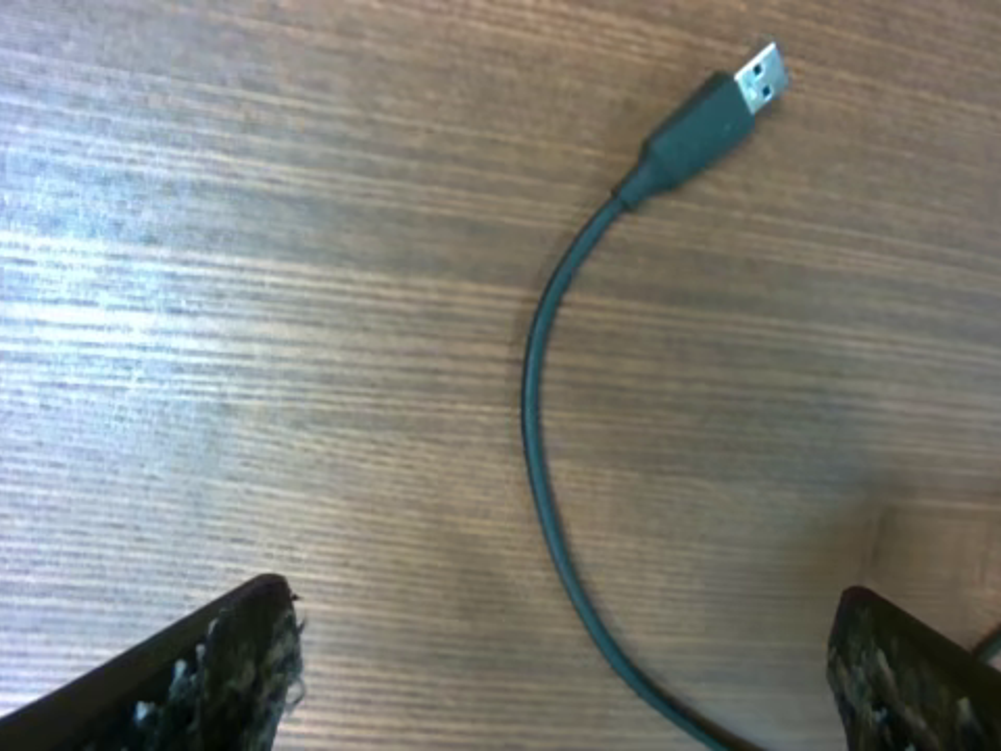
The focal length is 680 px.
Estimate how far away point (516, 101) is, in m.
0.158
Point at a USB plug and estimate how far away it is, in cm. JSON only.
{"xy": [707, 126], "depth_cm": 15.8}
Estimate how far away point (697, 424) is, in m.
0.170
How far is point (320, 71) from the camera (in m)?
0.148
